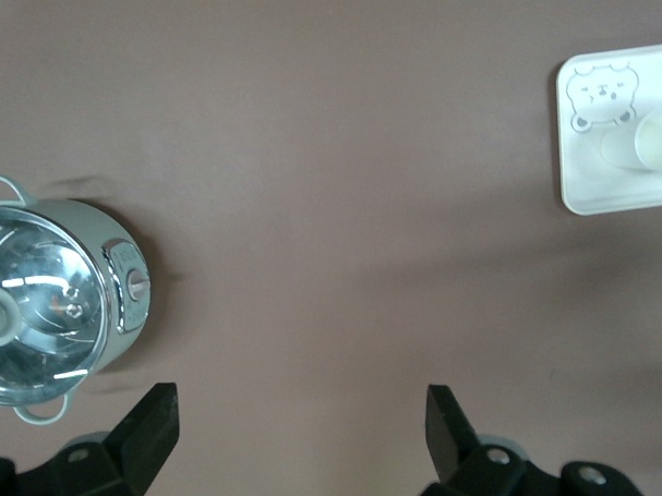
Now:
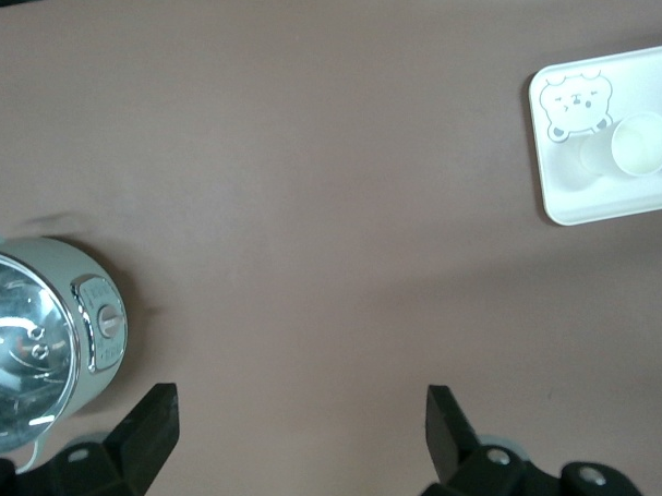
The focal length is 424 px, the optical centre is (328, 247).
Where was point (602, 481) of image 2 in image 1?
on the gripper
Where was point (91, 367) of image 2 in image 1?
[119, 328]
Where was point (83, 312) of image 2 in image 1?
[113, 274]
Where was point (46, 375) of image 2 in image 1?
[71, 335]
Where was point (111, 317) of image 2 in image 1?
[139, 281]
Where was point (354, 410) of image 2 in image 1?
[365, 381]
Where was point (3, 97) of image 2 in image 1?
[33, 57]
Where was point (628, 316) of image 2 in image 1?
[633, 305]
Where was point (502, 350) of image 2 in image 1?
[510, 331]
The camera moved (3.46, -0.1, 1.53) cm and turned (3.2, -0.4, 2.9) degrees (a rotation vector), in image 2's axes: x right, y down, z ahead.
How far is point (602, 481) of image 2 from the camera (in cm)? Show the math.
Match in image 1: it moves with the camera, so can't triangulate
Estimated depth ≈ 9.3 cm
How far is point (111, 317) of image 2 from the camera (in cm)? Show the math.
Match in image 1: (139, 281)
Lens distortion: small
Corrected for the turn = (139, 281) rotated by (-3.2, 0.4, -2.9) degrees = (144, 314)
Disparity in x = 144 − 111 = 33 px
Pixels from centre = 144 − 328 = -184 px
Depth = (focal length × move right − pixels from centre × move ahead) ÷ disparity = (424 × 3.46 − (-184) × 1.53) ÷ 33 = (1467.04 − (-281.52)) ÷ 33 = 1748.56 ÷ 33 = 53.0 cm
